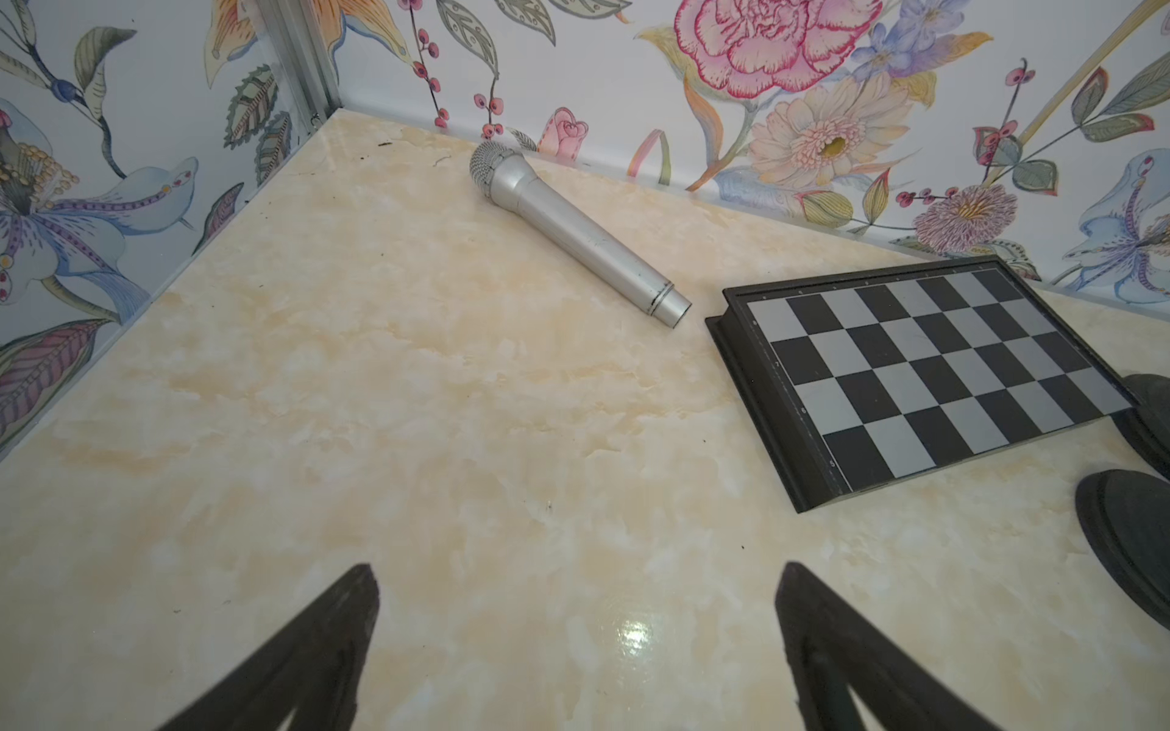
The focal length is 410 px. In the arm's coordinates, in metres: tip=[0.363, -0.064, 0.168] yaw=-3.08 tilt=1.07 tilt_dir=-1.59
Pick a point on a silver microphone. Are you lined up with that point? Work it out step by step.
Silver microphone: at (570, 234)
Going straight down, the gripper lands at: (535, 626)
Offset right in the image ~ 0.012 m
Offset up in the image ~ 0.254 m
Image right, in the arm's axes = (cos(yaw), sin(yaw)) = (cos(-3.08), sin(-3.08)) = (-0.998, -0.062)
Image up, in the arm's axes = (-sin(yaw), cos(yaw)) = (0.062, -0.998)
Move = offset right * image right + offset up * image up = 0.012 * (-0.998, -0.062) + 0.254 * (0.062, -0.998) = (0.004, -0.254) m
Goal = tip + move = (0.363, -0.064) + (0.004, -0.254) = (0.367, -0.318) m
Distance to move = sqrt(0.004**2 + (-0.254)**2) = 0.254 m
Lined up (within 0.02 m)? 0.254 >= 0.02, so no
